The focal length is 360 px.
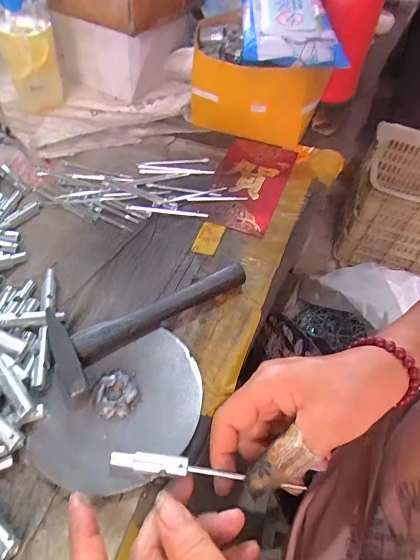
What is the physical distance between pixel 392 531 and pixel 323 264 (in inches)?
39.58

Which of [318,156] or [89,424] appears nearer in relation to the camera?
[89,424]

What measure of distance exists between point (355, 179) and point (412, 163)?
27.2 cm

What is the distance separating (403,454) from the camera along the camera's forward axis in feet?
0.860

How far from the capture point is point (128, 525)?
9.15 inches

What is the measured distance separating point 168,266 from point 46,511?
0.219m

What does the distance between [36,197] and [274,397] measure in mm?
335

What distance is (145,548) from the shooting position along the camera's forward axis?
209 millimetres

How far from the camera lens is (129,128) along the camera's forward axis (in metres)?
0.493

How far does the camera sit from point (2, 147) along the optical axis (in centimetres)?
45.3

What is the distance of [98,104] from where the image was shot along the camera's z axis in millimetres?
526

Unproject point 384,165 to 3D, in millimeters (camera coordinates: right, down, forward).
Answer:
(658, -429, 1364)

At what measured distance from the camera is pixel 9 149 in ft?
1.481

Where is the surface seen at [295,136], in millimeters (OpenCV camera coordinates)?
(119, -199, 507)

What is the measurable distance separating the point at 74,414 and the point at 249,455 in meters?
0.129

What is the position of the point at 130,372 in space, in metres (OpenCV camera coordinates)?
(-0.061, 0.072, 0.282)

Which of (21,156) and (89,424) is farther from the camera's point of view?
(21,156)

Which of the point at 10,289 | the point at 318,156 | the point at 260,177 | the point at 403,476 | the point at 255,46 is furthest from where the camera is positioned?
the point at 318,156

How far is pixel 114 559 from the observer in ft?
0.723

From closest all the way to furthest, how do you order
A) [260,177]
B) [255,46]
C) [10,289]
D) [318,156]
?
[10,289], [255,46], [260,177], [318,156]

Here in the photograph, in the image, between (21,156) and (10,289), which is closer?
(10,289)

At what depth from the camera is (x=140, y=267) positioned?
359 mm

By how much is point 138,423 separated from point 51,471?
2.44 inches
